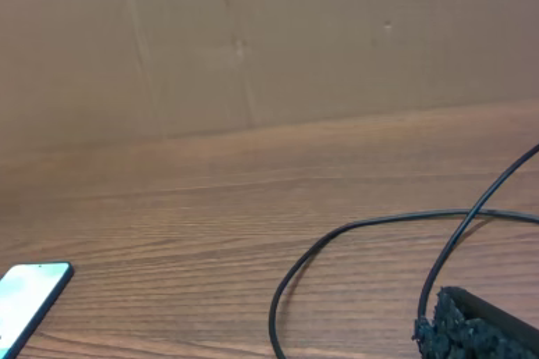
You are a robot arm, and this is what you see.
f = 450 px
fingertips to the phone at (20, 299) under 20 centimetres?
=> no
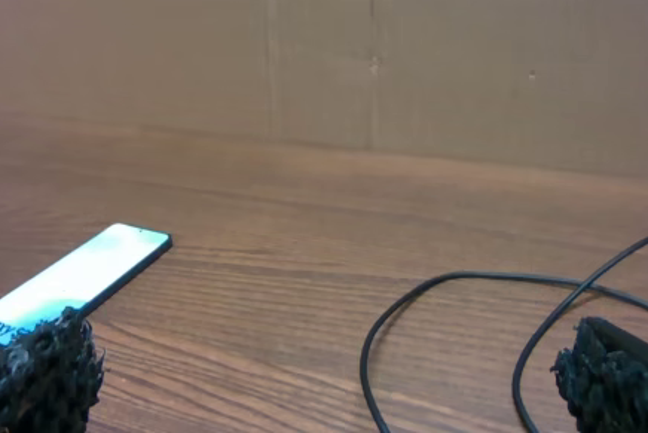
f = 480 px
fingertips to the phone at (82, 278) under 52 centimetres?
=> yes
